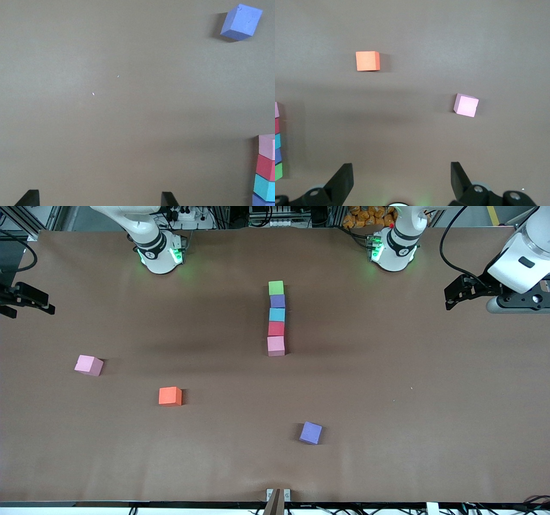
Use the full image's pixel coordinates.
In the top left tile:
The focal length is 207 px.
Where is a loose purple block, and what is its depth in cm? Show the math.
Pixel: (242, 21)
Edges: (225, 17), (256, 27)
Size in the image = sqrt((256 - 225)^2 + (27 - 17)^2) = 33 px
True size ≈ 7.9 cm
Depth = focal length * true size / size in the image = 207 * 7.9 / 33 = 49.6 cm
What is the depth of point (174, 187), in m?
0.651
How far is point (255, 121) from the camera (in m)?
0.603
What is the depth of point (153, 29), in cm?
57.5
